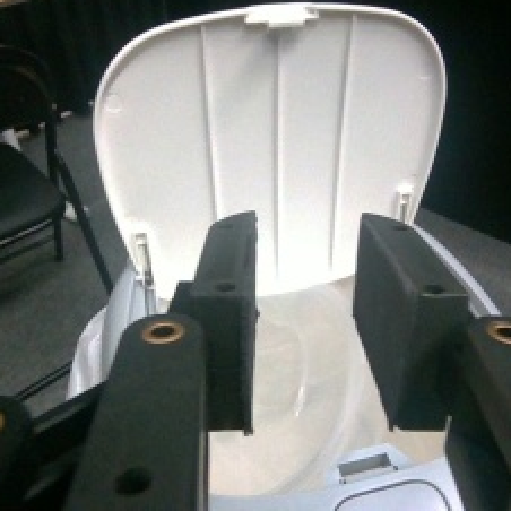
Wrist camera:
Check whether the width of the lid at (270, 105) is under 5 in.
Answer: No.
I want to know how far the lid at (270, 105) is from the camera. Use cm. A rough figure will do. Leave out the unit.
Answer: 23
